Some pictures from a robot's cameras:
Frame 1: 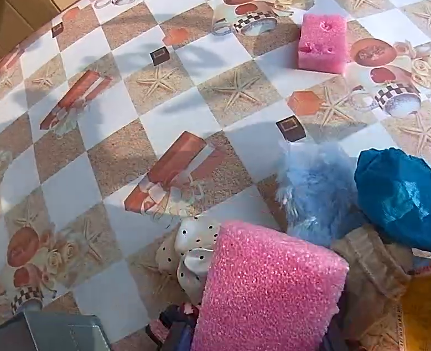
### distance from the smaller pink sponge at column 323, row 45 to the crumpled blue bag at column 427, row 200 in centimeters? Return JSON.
{"value_cm": 18.8}

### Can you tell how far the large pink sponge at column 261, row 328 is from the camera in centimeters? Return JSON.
{"value_cm": 9.9}

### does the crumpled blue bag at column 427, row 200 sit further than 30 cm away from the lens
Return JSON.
{"value": false}

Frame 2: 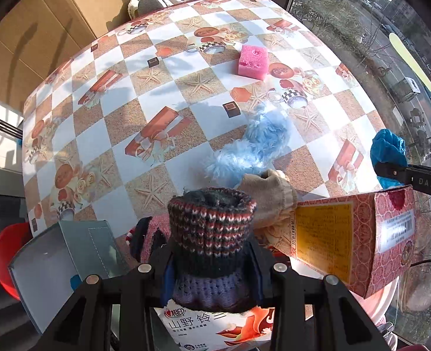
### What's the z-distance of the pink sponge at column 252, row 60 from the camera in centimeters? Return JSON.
{"value_cm": 24.7}

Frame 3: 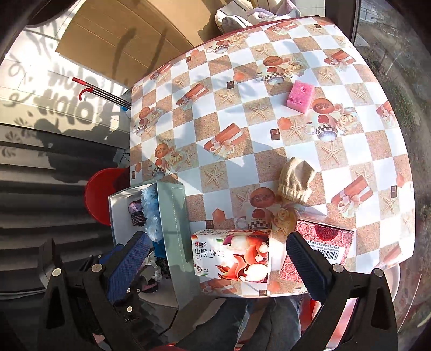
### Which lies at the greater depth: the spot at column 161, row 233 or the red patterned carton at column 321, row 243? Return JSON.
{"value": "spot at column 161, row 233"}

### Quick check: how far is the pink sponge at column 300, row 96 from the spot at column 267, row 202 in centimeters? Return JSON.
{"value_cm": 23.7}

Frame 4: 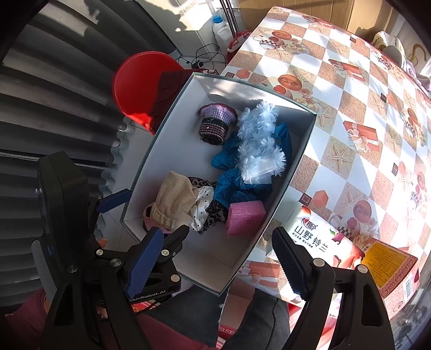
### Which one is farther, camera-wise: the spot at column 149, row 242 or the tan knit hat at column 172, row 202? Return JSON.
{"value": "tan knit hat at column 172, row 202"}

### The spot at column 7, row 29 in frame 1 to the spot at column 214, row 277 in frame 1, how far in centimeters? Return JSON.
{"value_cm": 72.2}

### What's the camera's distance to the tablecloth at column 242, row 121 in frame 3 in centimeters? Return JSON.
{"value_cm": 35.2}

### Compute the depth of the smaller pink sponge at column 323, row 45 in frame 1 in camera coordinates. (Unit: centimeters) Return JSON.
{"value_cm": 30.6}

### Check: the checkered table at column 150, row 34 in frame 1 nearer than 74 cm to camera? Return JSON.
{"value": true}

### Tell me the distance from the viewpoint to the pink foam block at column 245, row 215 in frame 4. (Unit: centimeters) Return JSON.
{"value_cm": 21.4}

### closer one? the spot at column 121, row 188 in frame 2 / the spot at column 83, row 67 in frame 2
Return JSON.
{"value": "spot at column 121, row 188 in frame 2"}

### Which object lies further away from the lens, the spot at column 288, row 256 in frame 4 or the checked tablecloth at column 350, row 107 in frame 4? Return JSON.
{"value": "checked tablecloth at column 350, row 107 in frame 4"}

